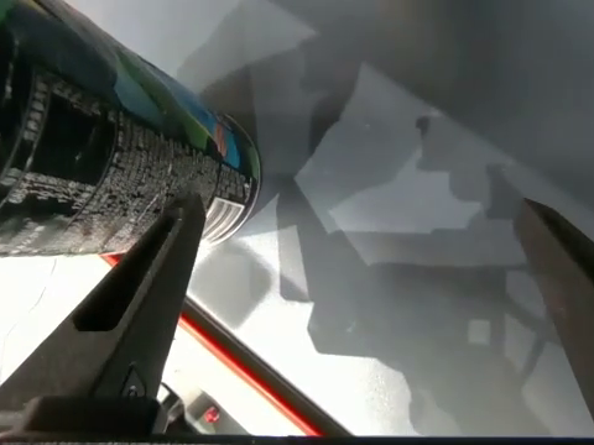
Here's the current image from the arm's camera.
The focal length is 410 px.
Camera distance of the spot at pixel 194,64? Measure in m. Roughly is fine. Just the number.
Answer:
0.24
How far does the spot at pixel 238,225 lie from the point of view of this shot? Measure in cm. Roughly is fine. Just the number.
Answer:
21
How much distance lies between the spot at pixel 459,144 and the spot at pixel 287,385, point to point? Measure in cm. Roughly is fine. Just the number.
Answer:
15
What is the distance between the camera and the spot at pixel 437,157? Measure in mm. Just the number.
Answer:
202
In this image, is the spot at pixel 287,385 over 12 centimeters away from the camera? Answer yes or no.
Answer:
yes
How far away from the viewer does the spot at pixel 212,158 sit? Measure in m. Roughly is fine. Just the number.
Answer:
0.16
